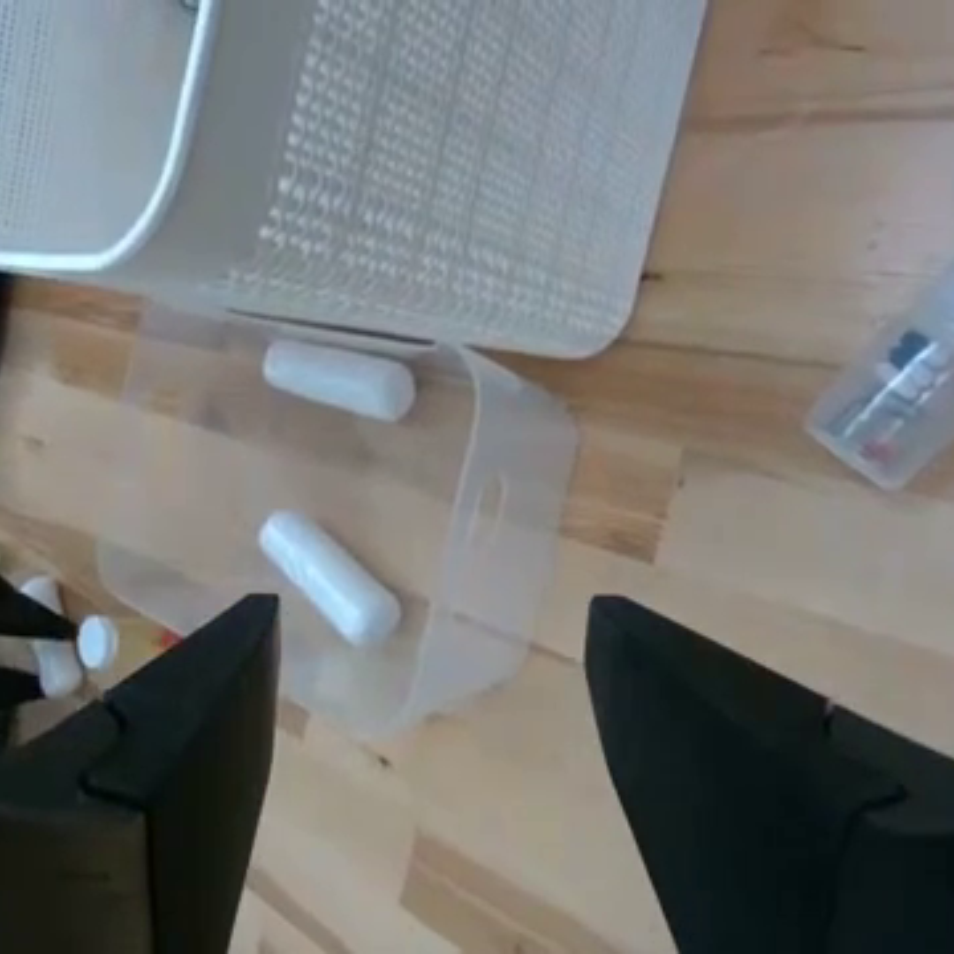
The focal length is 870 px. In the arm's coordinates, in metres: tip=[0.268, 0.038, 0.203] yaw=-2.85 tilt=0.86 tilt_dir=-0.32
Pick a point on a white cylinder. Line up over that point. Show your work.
White cylinder: at (314, 560)
Going straight down, the gripper lands at: (868, 592)
Error right in the image: about -0.214 m
Error up in the image: about 0.009 m
Image right, in the arm's axes = (cos(yaw), sin(yaw)) = (cos(-2.85), sin(-2.85)) = (-0.958, -0.287)
Image up, in the arm's axes = (-sin(yaw), cos(yaw)) = (0.287, -0.958)
Move = error right * image right + error up * image up = -0.214 * (-0.958, -0.287) + 0.009 * (0.287, -0.958) = (0.208, 0.053) m
Goal = tip + move = (0.268, 0.038) + (0.208, 0.053) = (0.476, 0.091) m
Distance to move = sqrt(0.208^2 + 0.053^2) = 0.215 m
Lined up before the move (within 0.02 m)? 0.215 >= 0.02, so no
